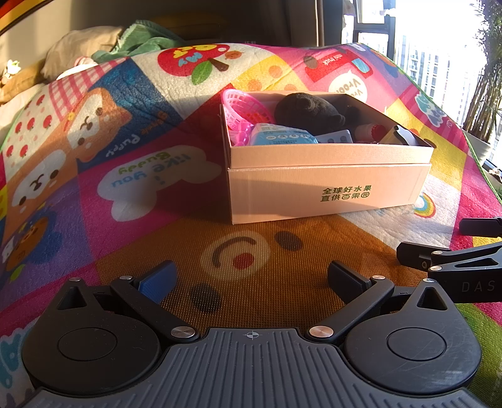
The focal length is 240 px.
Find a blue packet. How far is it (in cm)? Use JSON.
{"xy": [280, 138], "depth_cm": 20.1}
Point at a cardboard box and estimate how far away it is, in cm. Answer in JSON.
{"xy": [326, 191], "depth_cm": 18.4}
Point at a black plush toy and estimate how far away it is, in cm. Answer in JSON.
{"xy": [309, 109], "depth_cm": 26.5}
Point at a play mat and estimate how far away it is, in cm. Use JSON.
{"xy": [125, 175], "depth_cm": 26.3}
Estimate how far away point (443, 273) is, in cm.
8.5
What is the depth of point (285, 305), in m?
0.137
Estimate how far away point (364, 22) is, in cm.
201.7
